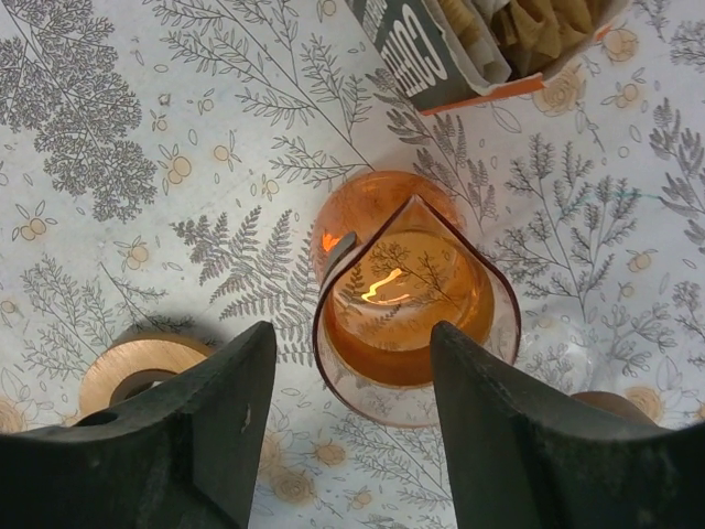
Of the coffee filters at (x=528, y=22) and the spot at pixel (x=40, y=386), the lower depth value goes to the coffee filters at (x=528, y=22).
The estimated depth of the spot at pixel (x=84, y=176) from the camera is 0.275 m.
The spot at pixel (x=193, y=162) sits 0.273 m from the camera.
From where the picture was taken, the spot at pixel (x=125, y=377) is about 0.285 m away.
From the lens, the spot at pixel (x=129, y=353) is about 0.280 m away.
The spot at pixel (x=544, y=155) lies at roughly 0.273 m from the camera.
